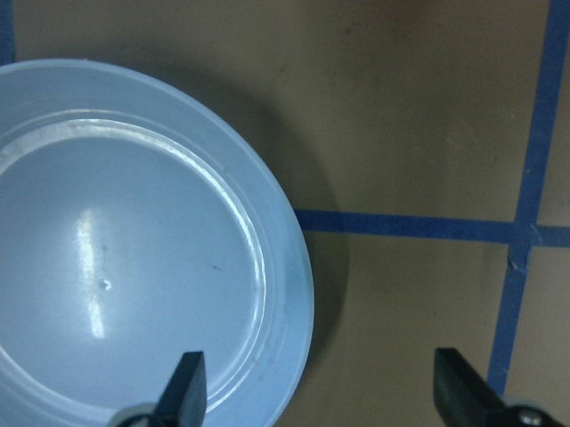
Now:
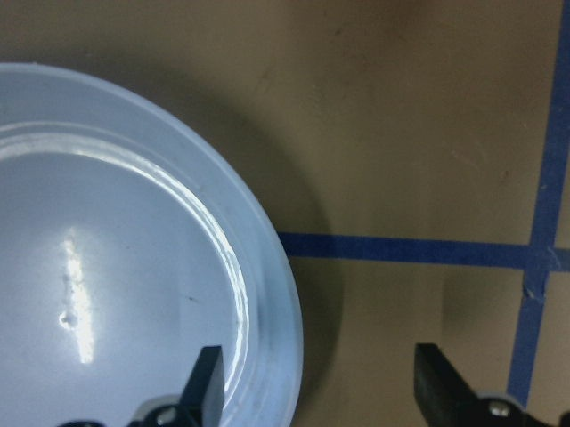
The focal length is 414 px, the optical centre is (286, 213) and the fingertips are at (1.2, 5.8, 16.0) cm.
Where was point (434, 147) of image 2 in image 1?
[431, 134]
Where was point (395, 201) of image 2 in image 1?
[396, 182]
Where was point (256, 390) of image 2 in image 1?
[270, 347]
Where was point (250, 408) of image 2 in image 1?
[266, 363]
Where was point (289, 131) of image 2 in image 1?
[304, 118]
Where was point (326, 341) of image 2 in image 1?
[333, 305]
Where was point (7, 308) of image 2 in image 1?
[52, 274]
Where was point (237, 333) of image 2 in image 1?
[255, 297]
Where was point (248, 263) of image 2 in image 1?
[266, 237]
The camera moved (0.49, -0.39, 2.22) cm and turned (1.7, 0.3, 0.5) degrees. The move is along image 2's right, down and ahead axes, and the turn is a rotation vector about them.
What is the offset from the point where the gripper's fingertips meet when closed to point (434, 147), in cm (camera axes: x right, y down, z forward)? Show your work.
In image 1: (431, 134)
Lens distortion: small
With the camera's turn undone = (431, 134) rotated by (-1.7, -0.3, -0.5) degrees = (427, 146)
Disparity in x = 427 − 434 = -7 px, too small to triangulate
Depth ≈ 16.2 cm
Right of the camera = (x − centre x) × depth / focal length = (434 − 286) × 16.2 / 414 = 5.8 cm
Down from the camera = (y − centre y) × depth / focal length = (147 − 213) × 16.2 / 414 = -2.6 cm
From the fingertips = (right, down, depth) − fingertips = (5.8, -2.6, 16.2) − (1.2, 5.8, 16.0) = (4.6, -8.4, 0.2) cm
Between the fingers? no
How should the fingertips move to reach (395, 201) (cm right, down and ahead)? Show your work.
In image 1: (396, 182)
Lens distortion: small
With the camera's turn undone = (396, 182) rotated by (-1.7, -0.3, -0.5) degrees = (393, 193)
Disparity in y = 193 − 201 = -8 px, too small to triangulate
Depth ≈ 16.5 cm
Right of the camera = (x − centre x) × depth / focal length = (395 − 286) × 16.5 / 414 = 4.3 cm
Down from the camera = (y − centre y) × depth / focal length = (201 − 213) × 16.5 / 414 = -0.5 cm
From the fingertips = (right, down, depth) − fingertips = (4.3, -0.5, 16.5) − (1.2, 5.8, 16.0) = (3.1, -6.3, 0.5) cm
Between the fingers? no
